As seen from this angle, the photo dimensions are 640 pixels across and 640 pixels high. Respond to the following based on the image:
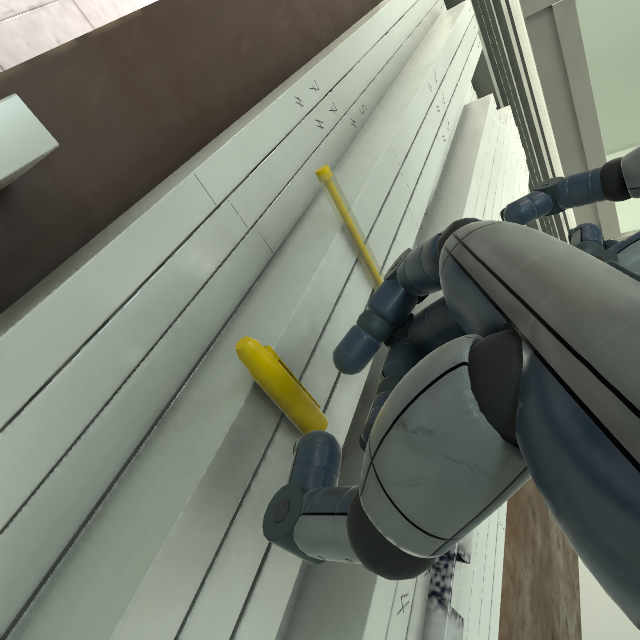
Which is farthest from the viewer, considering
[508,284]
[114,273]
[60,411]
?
[114,273]

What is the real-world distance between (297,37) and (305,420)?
34.5cm

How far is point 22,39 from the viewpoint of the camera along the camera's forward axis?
39.99 inches

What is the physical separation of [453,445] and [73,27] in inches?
56.28

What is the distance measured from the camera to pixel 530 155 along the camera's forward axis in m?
0.940

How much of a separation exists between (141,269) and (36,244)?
48 mm

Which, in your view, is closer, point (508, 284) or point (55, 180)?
point (508, 284)

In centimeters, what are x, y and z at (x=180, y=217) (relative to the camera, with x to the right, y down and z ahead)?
(-6.1, -4.5, 19.7)

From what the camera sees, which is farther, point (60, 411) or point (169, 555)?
point (60, 411)

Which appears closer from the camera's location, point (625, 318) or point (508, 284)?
point (625, 318)

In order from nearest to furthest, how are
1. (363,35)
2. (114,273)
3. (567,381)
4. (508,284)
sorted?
(567,381), (508,284), (114,273), (363,35)

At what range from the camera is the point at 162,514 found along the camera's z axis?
0.438 ft

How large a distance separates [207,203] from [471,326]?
0.153m

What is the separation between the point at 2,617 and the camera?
0.410ft

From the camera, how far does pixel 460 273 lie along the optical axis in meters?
0.105

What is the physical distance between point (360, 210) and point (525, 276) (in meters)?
0.171

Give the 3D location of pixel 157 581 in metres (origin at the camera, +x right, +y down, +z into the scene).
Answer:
(-0.043, 0.070, 0.121)

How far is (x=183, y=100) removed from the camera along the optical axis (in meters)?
0.263

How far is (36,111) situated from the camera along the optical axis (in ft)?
0.636

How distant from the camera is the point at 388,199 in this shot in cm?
28.1

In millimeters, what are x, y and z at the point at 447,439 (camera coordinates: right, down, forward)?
(23, 21, 81)

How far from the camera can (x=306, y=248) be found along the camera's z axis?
23.1cm

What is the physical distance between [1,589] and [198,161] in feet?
0.610
